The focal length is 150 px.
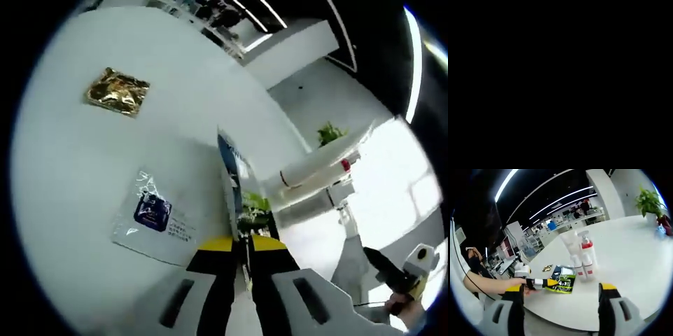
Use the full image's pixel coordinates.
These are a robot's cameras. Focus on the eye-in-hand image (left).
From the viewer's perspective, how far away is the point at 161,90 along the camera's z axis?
14.1cm

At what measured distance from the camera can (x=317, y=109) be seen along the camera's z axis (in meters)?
2.339

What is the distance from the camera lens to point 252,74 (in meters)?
2.203

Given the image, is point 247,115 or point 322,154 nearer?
point 322,154

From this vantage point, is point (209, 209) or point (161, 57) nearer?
point (209, 209)

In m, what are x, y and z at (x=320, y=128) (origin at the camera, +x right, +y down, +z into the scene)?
(1.463, -0.797, 2.263)

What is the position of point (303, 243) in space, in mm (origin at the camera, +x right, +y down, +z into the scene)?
(122, 133, 237)

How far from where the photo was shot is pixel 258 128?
0.332 meters

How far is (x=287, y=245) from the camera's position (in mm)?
190

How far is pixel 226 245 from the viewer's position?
0.092m

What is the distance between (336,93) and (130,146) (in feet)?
10.534

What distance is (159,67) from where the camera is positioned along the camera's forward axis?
15.3cm

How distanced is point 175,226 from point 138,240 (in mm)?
29

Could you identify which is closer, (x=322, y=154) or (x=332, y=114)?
(x=322, y=154)

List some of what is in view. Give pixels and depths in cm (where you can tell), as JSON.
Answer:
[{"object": "gold sachet", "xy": [118, 91]}, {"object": "white table", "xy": [84, 161]}, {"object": "blue label", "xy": [156, 218], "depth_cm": 8.4}]

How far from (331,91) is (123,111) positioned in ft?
10.641

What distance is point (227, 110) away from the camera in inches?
9.90

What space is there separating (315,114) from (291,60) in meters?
1.088
